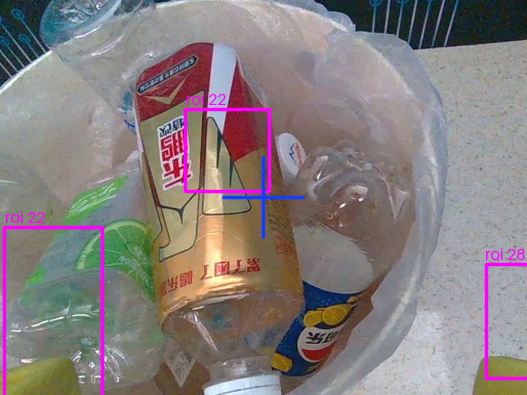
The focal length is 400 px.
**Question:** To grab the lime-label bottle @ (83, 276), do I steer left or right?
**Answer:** Left

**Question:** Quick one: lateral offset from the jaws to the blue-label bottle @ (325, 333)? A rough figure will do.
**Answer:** Right: 3 cm

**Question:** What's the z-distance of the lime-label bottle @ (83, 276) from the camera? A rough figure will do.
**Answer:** 17 cm

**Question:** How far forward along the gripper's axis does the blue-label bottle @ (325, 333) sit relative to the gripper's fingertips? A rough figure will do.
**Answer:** 12 cm

